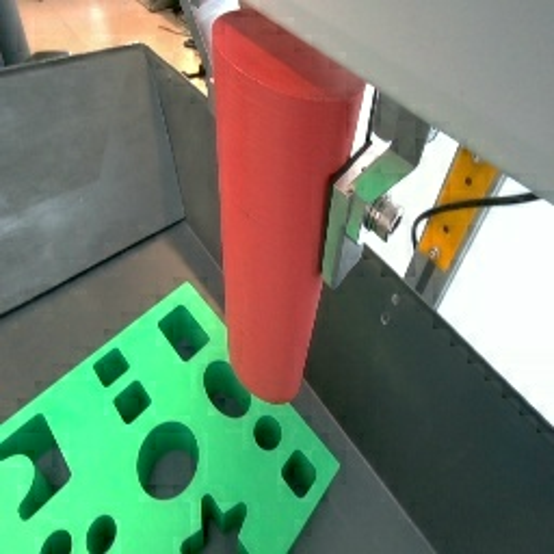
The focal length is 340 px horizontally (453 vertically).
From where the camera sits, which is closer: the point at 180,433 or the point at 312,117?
the point at 312,117

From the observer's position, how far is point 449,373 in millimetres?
293

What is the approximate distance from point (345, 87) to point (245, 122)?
0.032 meters

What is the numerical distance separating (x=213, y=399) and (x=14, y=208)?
30.6 centimetres

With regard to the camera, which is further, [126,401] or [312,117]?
[126,401]

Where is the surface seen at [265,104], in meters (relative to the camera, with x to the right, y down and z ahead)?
(-0.002, -0.039, 0.102)

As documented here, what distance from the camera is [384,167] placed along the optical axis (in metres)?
0.108

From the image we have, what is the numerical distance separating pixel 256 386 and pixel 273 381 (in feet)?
0.037

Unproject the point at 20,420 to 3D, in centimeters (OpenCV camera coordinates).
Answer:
(-22.2, 9.6, 29.7)

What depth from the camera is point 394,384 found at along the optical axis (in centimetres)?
33.1

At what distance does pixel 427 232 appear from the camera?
329 millimetres

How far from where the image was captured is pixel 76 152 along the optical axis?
1.497 feet

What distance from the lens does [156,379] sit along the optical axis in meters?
0.334

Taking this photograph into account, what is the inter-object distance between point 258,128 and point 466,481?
1.017 ft

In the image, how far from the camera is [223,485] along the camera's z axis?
29.0 centimetres

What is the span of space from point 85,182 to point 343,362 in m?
0.383

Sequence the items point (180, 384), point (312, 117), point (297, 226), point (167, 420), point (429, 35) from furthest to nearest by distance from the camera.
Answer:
point (180, 384)
point (167, 420)
point (297, 226)
point (312, 117)
point (429, 35)

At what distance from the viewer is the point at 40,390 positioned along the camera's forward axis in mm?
364

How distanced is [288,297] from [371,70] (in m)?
0.090

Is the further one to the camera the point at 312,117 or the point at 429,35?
the point at 312,117

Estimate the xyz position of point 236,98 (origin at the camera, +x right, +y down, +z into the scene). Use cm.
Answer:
(-1.1, -4.3, 10.7)

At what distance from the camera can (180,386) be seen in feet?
1.094

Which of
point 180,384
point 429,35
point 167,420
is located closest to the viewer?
point 429,35
